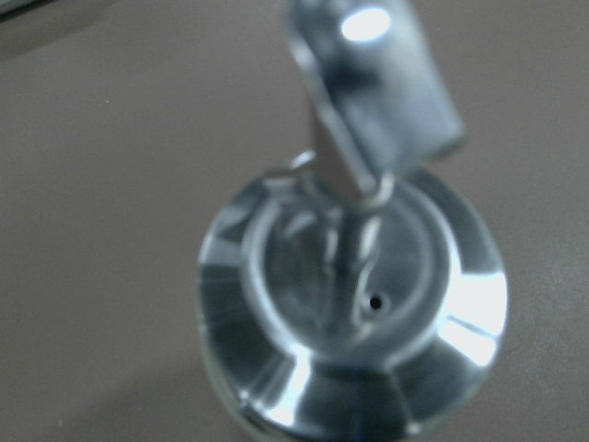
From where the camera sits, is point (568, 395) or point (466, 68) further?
point (466, 68)

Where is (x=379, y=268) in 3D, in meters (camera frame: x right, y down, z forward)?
(0.043, 0.025, 0.216)

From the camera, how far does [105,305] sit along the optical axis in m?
0.24

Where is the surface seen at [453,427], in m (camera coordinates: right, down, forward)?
(0.075, 0.099, 0.203)

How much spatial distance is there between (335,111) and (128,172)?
0.592 ft

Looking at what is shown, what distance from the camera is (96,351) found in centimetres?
22.7

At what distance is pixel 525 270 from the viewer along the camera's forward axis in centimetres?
23.4

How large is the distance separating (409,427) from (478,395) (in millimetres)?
43

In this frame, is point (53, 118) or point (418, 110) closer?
point (418, 110)

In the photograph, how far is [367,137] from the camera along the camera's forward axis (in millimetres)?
141

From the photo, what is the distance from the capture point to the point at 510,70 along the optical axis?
294 millimetres

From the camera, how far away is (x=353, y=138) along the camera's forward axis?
0.14 m

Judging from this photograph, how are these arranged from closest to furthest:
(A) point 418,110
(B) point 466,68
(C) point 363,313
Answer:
1. (A) point 418,110
2. (C) point 363,313
3. (B) point 466,68

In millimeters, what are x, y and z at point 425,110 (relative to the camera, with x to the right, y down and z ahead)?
(46, -38, 149)

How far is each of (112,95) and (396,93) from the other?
0.23 metres

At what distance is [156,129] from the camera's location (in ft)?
0.95

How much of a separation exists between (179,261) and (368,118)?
15.2 centimetres

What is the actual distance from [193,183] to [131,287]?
73mm

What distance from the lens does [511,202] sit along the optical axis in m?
0.25

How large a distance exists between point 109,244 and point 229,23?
0.19m

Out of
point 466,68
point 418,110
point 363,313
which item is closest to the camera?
point 418,110

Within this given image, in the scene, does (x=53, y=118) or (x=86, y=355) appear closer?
(x=86, y=355)

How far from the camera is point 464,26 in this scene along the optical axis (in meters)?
0.31
